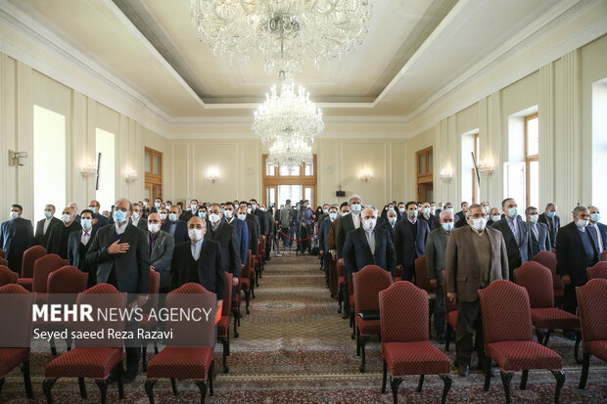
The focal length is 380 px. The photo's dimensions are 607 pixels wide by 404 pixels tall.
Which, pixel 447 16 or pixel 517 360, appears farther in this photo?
pixel 447 16

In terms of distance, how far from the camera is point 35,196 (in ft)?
30.9

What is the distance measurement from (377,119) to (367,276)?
14.2m

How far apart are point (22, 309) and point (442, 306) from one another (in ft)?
14.8

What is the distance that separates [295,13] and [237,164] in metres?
12.9

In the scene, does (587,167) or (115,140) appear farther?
(115,140)

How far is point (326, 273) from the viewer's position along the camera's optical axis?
27.0 feet

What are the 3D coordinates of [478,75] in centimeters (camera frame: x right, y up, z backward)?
(504, 364, -1107)

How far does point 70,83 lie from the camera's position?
967 cm

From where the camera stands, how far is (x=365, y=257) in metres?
5.25

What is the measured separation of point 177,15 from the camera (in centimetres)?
889

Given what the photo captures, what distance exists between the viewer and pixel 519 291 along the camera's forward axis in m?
3.54

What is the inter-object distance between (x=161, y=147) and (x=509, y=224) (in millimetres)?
14761

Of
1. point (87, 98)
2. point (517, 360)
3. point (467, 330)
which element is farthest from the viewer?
point (87, 98)

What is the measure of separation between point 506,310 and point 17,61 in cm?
952

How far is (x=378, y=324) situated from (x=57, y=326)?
3609 millimetres

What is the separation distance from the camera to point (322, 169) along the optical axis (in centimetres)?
1773

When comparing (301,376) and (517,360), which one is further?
(301,376)

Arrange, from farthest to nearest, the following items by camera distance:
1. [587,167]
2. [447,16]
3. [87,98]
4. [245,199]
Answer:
[245,199] → [87,98] → [447,16] → [587,167]

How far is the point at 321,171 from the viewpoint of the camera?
1775cm

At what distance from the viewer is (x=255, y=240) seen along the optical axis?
27.5 feet

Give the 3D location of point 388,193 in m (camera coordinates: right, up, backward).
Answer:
(3.94, 0.41, -17.86)

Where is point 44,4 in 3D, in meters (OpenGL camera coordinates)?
(-5.08, 3.88, -7.52)
